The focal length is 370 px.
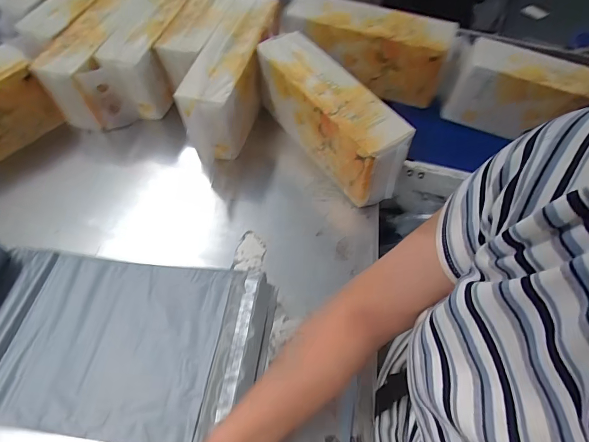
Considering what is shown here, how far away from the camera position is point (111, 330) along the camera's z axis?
52.4 centimetres

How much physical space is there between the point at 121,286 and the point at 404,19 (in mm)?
623

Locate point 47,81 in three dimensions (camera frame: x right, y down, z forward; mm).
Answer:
(-418, -237, 636)

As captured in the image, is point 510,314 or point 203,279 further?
point 203,279

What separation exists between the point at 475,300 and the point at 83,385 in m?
0.49

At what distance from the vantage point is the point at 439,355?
0.25m

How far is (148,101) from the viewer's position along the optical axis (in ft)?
2.26

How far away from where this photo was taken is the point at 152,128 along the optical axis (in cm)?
73.4

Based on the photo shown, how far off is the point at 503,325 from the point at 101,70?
690mm

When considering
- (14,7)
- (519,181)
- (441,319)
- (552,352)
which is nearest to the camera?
(552,352)

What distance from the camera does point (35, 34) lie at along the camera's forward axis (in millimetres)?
681

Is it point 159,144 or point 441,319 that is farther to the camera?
point 159,144

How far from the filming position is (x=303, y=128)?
62.9cm

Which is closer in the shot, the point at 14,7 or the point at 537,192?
the point at 537,192

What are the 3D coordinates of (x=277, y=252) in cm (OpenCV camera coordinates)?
(-2.7, 4.8, 57.9)

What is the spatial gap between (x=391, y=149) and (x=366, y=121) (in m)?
0.06

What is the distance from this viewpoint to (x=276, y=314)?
1.742 ft

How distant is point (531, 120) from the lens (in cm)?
64.8

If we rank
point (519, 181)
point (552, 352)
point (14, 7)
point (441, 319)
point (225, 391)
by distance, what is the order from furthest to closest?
point (14, 7) → point (225, 391) → point (441, 319) → point (519, 181) → point (552, 352)

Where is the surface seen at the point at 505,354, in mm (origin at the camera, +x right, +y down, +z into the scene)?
(123, 78, 214)

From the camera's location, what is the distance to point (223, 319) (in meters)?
0.53

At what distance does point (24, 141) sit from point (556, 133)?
0.82 metres

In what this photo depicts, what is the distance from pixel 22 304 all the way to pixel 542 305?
627 millimetres
